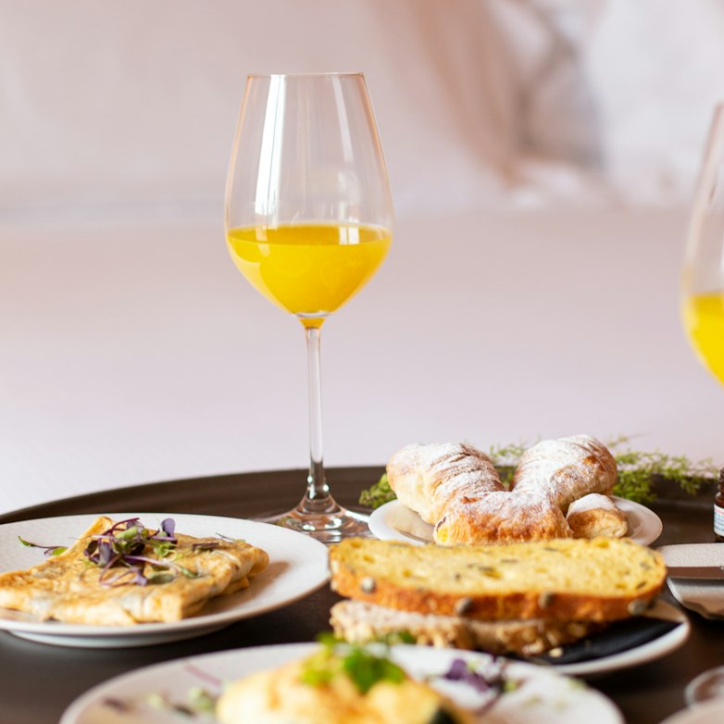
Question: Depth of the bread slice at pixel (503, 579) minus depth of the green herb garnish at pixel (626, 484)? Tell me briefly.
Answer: -25.9 centimetres.

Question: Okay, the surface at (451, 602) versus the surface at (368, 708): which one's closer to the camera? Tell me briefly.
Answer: Looks like the surface at (368, 708).

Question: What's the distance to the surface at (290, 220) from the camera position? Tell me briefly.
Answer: I'd estimate 127.8 centimetres.

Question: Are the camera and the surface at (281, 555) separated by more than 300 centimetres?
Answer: nope

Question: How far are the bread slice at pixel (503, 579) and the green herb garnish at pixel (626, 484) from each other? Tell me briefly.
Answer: Around 26.9 centimetres.

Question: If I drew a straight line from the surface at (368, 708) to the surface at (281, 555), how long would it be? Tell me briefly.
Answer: Roughly 25.5 centimetres.

